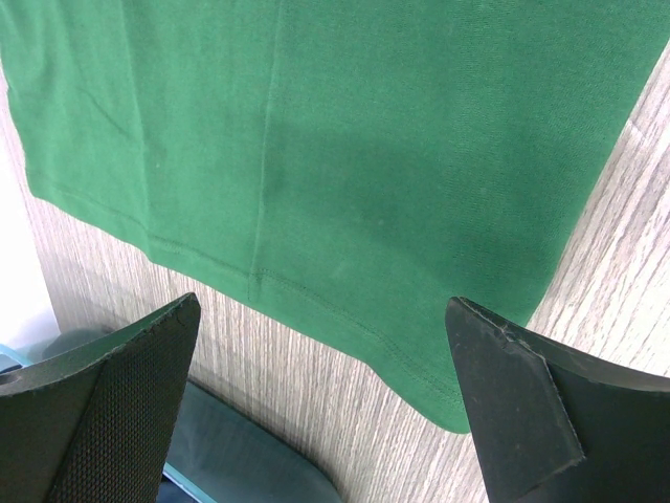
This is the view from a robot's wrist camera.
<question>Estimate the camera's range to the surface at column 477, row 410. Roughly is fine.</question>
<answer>The camera is 12 centimeters from the surface at column 477, row 410.</answer>
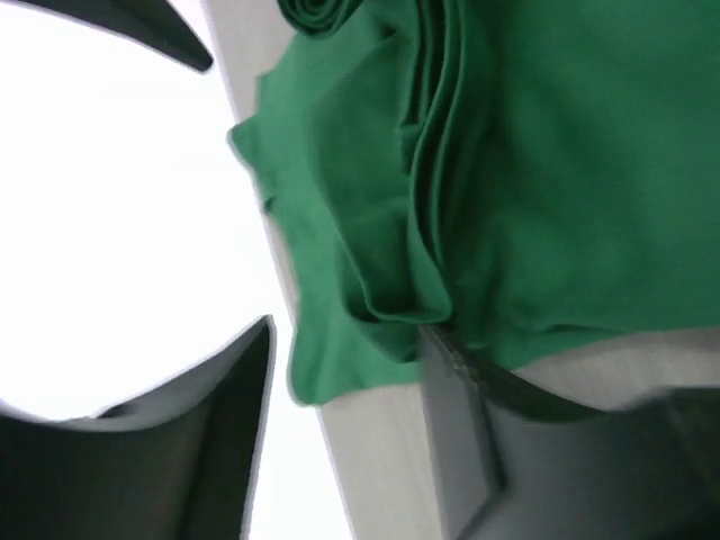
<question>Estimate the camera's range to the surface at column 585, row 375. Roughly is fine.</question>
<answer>The camera is 16 centimeters from the surface at column 585, row 375.</answer>
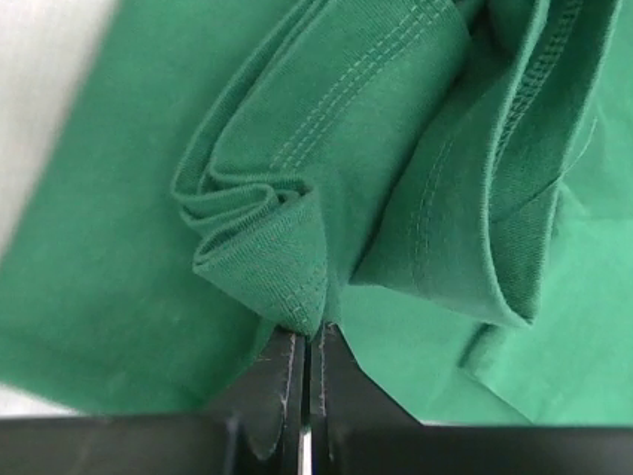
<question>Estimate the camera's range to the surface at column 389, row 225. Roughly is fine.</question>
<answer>The camera is 16 centimeters from the surface at column 389, row 225.</answer>
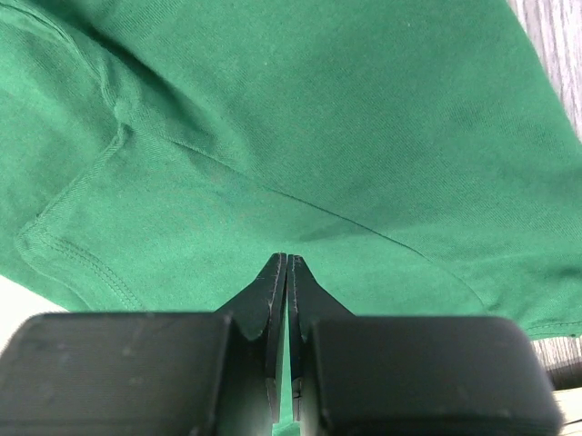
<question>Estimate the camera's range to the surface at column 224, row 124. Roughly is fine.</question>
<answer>The camera is 13 centimeters from the surface at column 224, row 124.</answer>
